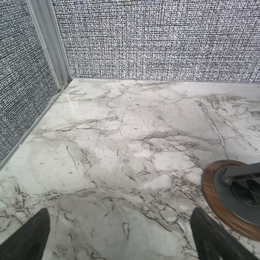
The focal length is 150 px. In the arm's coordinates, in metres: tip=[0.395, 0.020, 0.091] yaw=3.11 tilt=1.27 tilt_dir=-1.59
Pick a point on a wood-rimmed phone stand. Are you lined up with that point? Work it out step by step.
Wood-rimmed phone stand: at (249, 199)
Going straight down, the gripper lands at: (121, 248)
Error right in the image ~ 0.151 m
Error up in the image ~ 0.039 m
Image right, in the arm's axes = (cos(yaw), sin(yaw)) = (cos(3.11), sin(3.11)) = (-1.000, 0.032)
Image up, in the arm's axes = (-sin(yaw), cos(yaw)) = (-0.032, -1.000)
Move = error right * image right + error up * image up = 0.151 * (-1.000, 0.032) + 0.039 * (-0.032, -1.000) = (-0.152, -0.034) m
Goal = tip + move = (0.395, 0.020) + (-0.152, -0.034) = (0.243, -0.014) m
Length of the move = sqrt((-0.152)**2 + (-0.034)**2) = 0.156 m
Lined up (within 0.02 m)? 0.156 >= 0.02, so no
